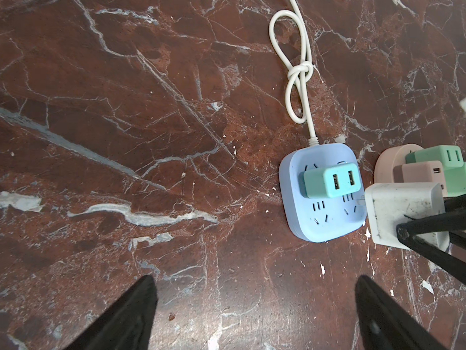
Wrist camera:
**Measured only along the gripper's pointing direction, how far away from the fingertips is the plug at <333, 181> (cm)?**
11.0 centimetres.

**lateral offset of the plug at <333, 181> from the gripper fingers (cm)?**
Right 7.0 centimetres.

